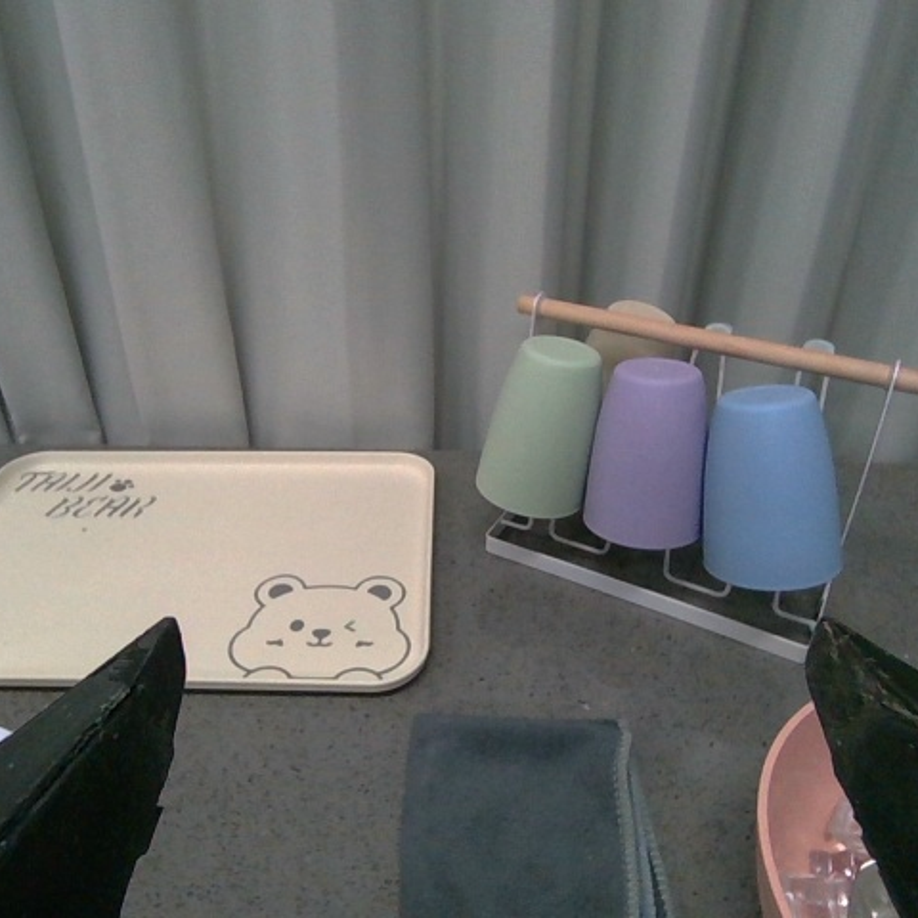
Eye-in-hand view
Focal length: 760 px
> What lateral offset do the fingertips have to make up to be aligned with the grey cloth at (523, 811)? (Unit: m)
The lateral move that lines the hand up with the grey cloth at (523, 811) is 0.042 m right.
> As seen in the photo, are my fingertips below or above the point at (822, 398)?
In the photo, the fingertips are below the point at (822, 398).
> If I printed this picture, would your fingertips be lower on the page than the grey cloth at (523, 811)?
No.
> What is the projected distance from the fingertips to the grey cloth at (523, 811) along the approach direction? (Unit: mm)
Counting only the direction the gripper points, the grey cloth at (523, 811) is ahead of the jaw tips by 164 mm.
